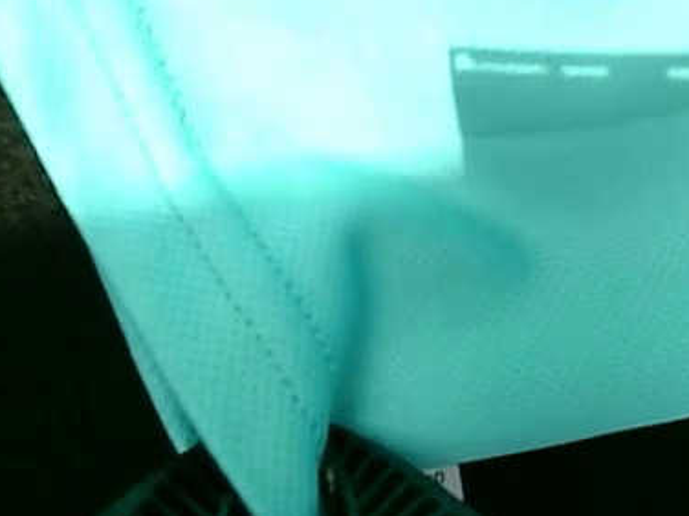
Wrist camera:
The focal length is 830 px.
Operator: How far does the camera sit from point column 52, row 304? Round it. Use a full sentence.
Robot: From the look of it, point column 52, row 304 is 13 cm from the camera.
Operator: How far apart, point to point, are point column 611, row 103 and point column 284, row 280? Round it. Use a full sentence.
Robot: As the crow flies, point column 611, row 103 to point column 284, row 280 is 5 cm.
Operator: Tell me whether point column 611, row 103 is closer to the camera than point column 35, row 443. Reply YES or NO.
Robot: YES
